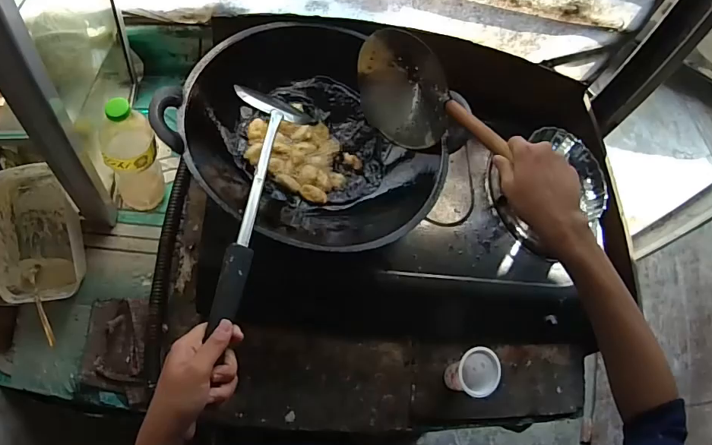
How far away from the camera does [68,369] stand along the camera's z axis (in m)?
0.57

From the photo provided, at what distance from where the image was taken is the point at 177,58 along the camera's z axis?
0.80 m

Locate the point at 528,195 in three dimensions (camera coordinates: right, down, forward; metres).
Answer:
(0.161, -0.025, 0.411)

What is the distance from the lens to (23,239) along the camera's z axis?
0.60m

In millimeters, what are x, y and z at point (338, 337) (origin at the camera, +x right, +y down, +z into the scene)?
(-23, 174, 699)

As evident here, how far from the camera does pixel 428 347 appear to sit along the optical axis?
73.3 centimetres

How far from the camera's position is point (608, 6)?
65.8 centimetres

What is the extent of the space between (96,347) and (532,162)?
0.61m

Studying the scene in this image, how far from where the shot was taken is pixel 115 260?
0.66 metres

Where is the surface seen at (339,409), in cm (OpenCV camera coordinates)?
(-1.4, 27.4, 65.4)

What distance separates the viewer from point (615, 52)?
0.77m

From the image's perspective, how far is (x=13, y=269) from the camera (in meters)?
0.57

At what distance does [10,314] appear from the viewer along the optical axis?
1.866 ft
